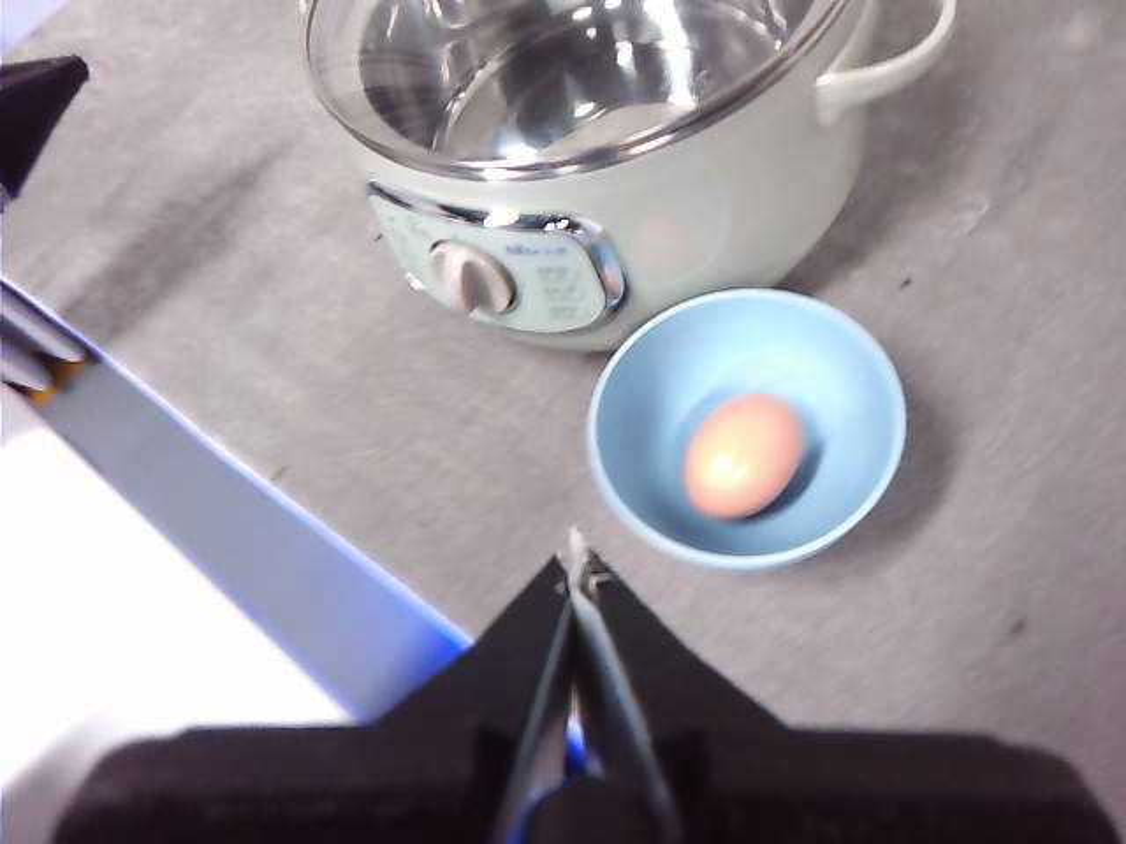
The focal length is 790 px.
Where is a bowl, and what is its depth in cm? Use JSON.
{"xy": [716, 347], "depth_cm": 35.6}
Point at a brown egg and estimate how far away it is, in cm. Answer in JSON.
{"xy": [745, 452], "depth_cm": 32.2}
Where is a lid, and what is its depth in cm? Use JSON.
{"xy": [470, 88], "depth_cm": 41.6}
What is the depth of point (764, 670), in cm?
31.8
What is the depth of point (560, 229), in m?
0.305
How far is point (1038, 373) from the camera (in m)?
0.351
